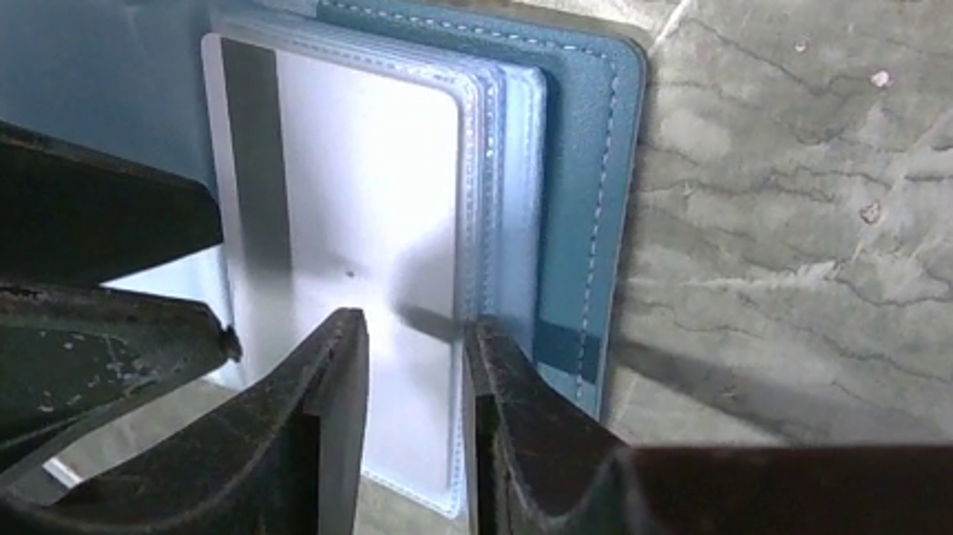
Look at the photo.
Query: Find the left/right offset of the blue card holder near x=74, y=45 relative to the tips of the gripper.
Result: 71 mm to the left
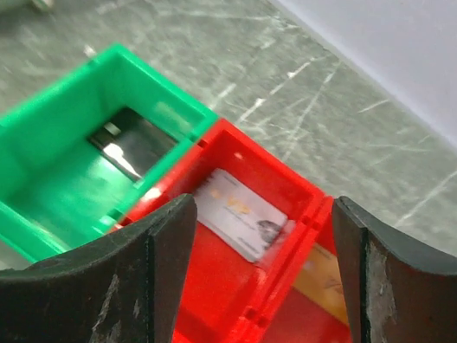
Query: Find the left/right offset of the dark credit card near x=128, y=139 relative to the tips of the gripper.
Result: 152 mm to the left
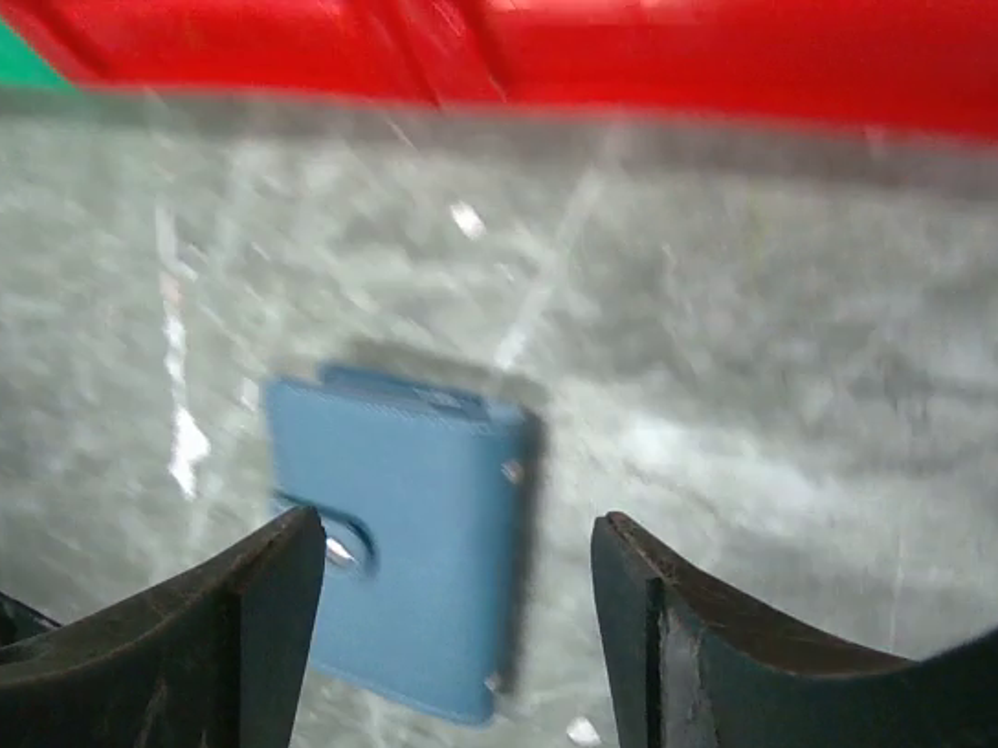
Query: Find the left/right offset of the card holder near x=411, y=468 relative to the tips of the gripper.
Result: 18 mm to the left
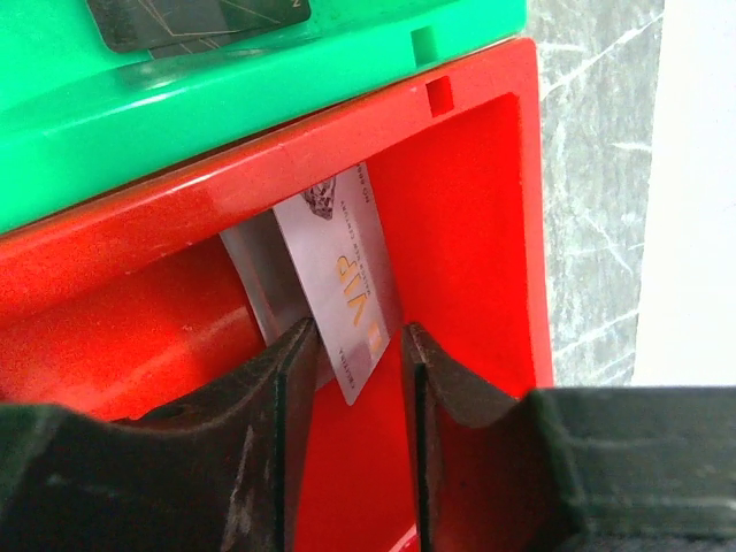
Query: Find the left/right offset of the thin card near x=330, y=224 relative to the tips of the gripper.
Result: 11 mm to the left
